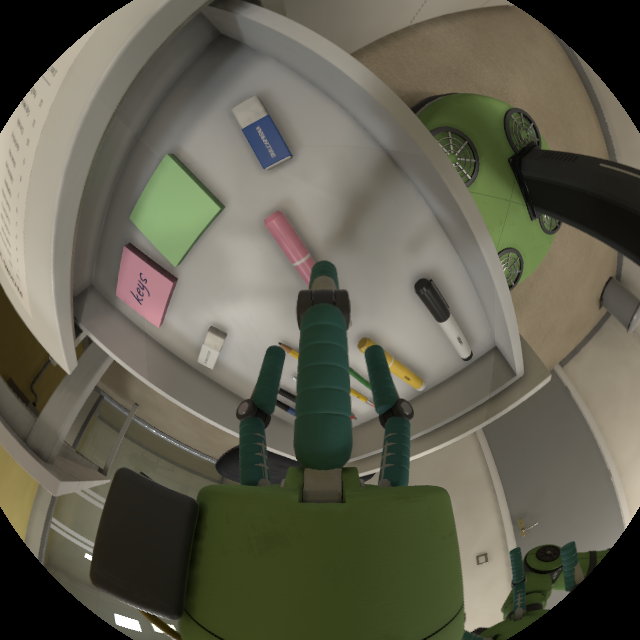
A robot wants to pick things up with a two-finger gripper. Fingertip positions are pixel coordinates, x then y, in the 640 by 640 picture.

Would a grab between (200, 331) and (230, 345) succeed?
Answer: Yes

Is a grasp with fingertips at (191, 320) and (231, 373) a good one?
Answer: Yes

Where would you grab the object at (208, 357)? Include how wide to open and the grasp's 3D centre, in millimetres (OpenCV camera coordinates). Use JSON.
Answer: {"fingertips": [[196, 338], [228, 354]], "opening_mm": 44, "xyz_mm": [-128, 31, 243]}

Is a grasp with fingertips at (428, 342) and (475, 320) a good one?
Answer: No

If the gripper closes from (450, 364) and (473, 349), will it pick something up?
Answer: No

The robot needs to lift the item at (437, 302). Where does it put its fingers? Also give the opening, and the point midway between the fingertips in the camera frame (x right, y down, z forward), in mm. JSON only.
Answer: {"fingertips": [[433, 333], [460, 313]], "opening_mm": 38, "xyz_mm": [139, 3, 216]}

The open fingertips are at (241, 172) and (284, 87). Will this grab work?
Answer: No

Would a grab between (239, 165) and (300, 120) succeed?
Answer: Yes

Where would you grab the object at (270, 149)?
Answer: [[237, 147], [290, 119]]

